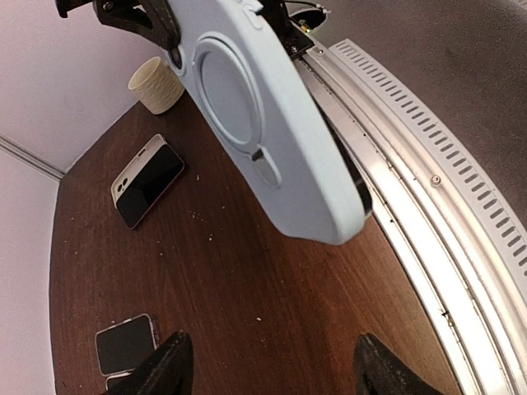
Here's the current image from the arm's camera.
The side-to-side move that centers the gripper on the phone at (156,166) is 8 inches to the left.
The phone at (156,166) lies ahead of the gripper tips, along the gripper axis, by 15 inches.
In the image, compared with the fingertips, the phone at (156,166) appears higher.
